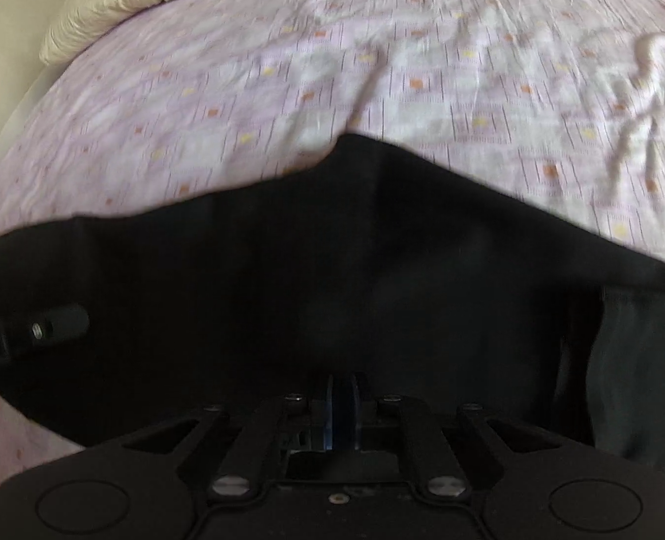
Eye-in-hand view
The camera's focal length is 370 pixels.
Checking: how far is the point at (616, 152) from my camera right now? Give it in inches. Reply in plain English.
Roughly 7.8 in from the viewpoint.
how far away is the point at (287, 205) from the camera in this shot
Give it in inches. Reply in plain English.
7.9 in, roughly.
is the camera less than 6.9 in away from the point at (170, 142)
nope
